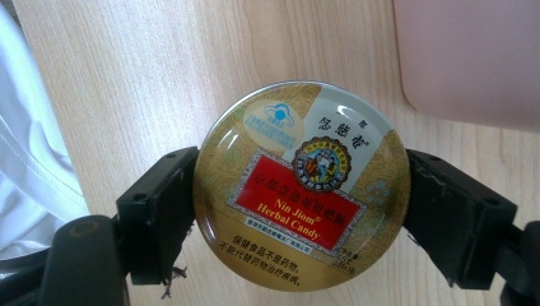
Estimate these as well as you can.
Seen from the camera, the round gold candy tin near (x=301, y=185) lies at a depth of 8.2 centimeters.
The spot at pixel (x=289, y=107) and the round gold candy tin near (x=301, y=185) are 2.3 centimeters apart.
The depth of the spot at pixel (x=37, y=144) exceeds that of the spot at pixel (x=364, y=131) by 11.8 centimeters.
